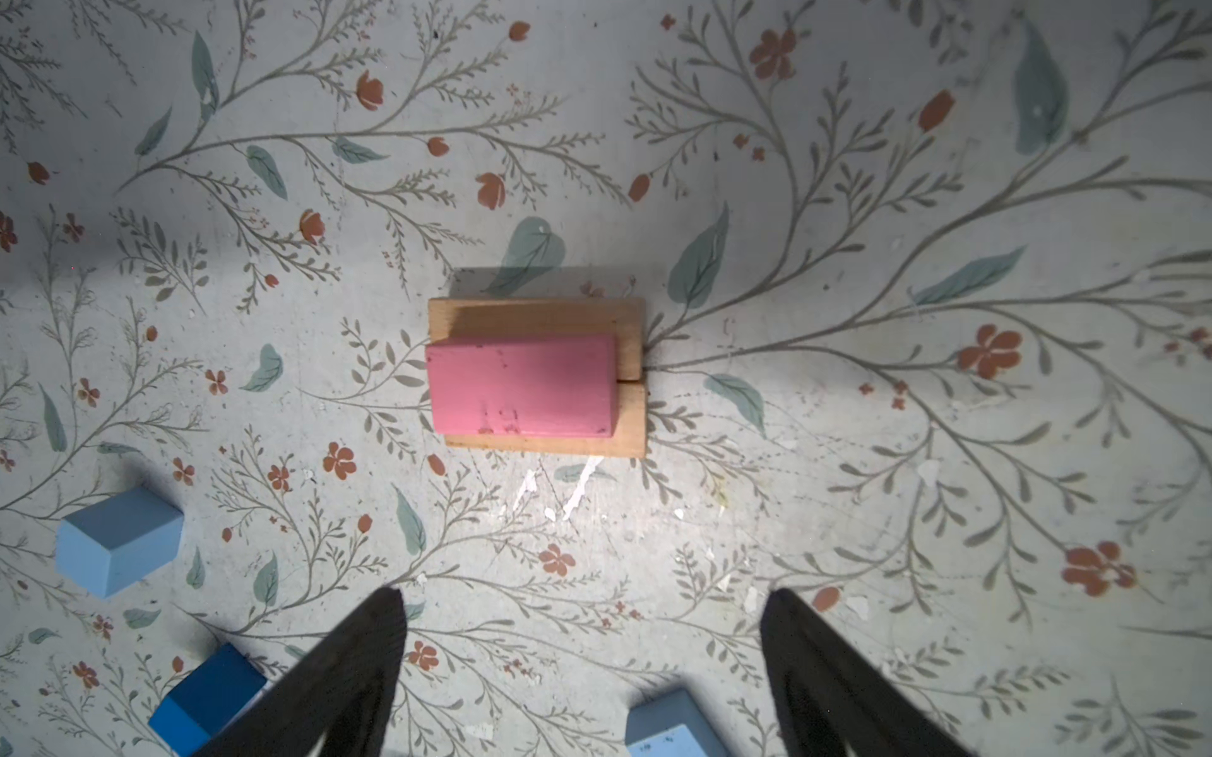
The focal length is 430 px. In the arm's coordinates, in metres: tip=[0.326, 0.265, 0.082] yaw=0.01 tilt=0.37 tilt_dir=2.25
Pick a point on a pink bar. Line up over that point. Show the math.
Pink bar: at (521, 383)
Going straight down, the gripper lands at: (623, 475)
Error right in the picture ≈ -0.028 m
Error up in the picture ≈ 0.039 m
Picture right, in the arm's axes = (cos(yaw), sin(yaw)) = (cos(0.01), sin(0.01)) = (1.000, 0.010)
Picture up, in the arm's axes = (-sin(yaw), cos(yaw)) = (-0.010, 1.000)
Move = error right × picture right + error up × picture up = -0.028 × (1.000, 0.010) + 0.039 × (-0.010, 1.000) = (-0.028, 0.039) m
Target = tip + move = (0.326, 0.265) + (-0.028, 0.039) = (0.298, 0.304) m
Distance to move = √((-0.028)² + 0.039²) = 0.048 m
Lined up already (within 0.02 m)? 0.048 ≥ 0.02, so no
